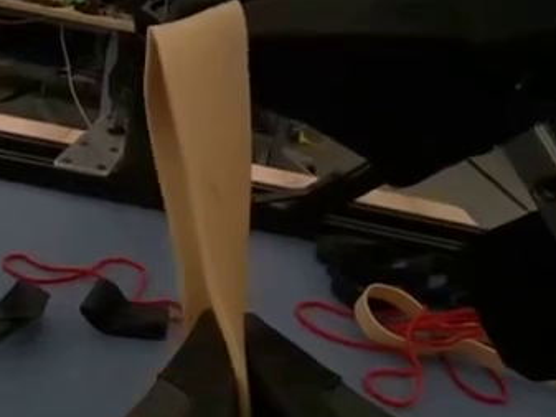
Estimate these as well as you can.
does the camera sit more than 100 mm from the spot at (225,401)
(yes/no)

No

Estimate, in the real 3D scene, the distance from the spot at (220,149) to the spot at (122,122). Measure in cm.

50.5 cm

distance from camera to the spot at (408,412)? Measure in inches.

11.8 in

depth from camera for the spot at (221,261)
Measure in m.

0.091 m

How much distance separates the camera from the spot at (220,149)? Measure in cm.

9.0 cm

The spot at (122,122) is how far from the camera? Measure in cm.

56.4 cm

